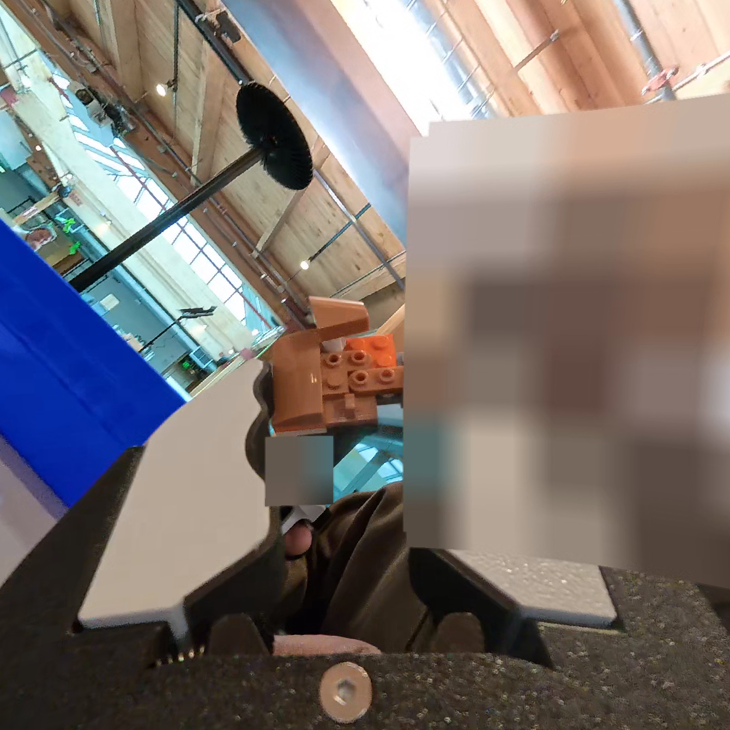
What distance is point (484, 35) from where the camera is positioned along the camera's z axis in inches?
99.03

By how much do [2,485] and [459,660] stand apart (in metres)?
0.285

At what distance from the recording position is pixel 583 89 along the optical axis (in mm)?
2424

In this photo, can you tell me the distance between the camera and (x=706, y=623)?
0.060 metres

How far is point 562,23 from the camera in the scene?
229.9 cm

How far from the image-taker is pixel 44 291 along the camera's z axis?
12.62 inches

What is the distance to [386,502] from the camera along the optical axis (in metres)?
0.449

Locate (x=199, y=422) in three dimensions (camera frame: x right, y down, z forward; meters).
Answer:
(-0.037, 0.014, 0.096)

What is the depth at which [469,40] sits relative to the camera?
247.8 cm

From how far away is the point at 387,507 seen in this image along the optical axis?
445mm

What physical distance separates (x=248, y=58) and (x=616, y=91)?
293.9 cm

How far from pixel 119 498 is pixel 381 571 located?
364 millimetres

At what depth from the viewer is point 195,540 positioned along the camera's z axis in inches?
2.72

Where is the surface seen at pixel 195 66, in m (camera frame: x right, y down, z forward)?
(-1.772, -3.021, 4.683)

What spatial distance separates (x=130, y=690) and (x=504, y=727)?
42 millimetres

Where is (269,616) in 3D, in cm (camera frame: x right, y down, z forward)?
(-10.3, 26.9, 44.1)
